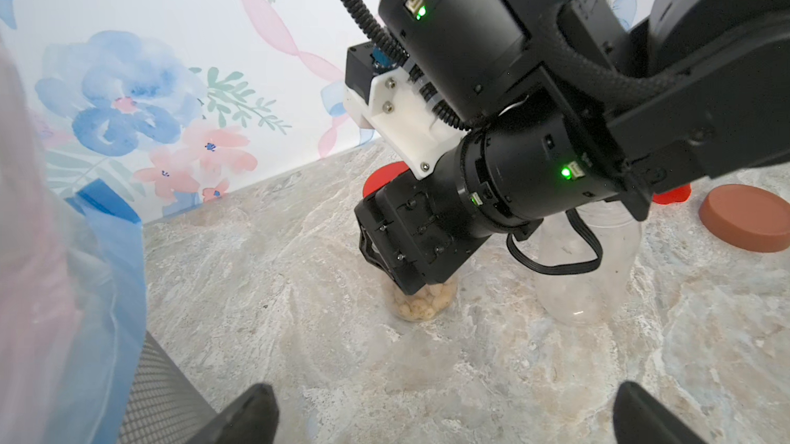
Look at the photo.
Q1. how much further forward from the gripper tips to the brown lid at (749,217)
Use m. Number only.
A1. 0.252

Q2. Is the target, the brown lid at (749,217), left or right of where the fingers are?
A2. right

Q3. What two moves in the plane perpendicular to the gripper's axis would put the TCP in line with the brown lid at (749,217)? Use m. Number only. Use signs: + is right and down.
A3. 0.313, 0.095

